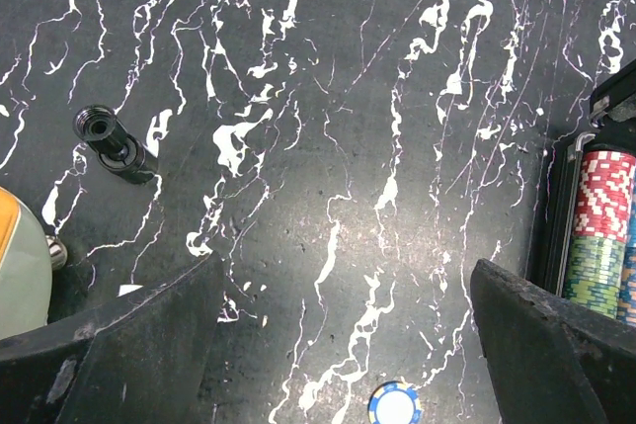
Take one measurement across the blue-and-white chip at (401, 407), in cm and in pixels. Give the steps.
Actual size ~ 4.0 cm
Opposite edges: (369, 416), (420, 402)
Size in the image = sqrt((420 - 369)**2 + (416 - 402)**2) = 53 px
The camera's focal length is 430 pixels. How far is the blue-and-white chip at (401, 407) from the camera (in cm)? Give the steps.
Distance from the camera = focal length * actual size / size in the image = 430 * 4.0 / 53 = 32.5 cm
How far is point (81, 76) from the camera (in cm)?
30.7
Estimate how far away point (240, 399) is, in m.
0.303
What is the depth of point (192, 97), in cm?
31.9
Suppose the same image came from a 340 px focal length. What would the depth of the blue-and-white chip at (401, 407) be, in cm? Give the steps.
Distance from the camera = focal length * actual size / size in the image = 340 * 4.0 / 53 = 25.7 cm
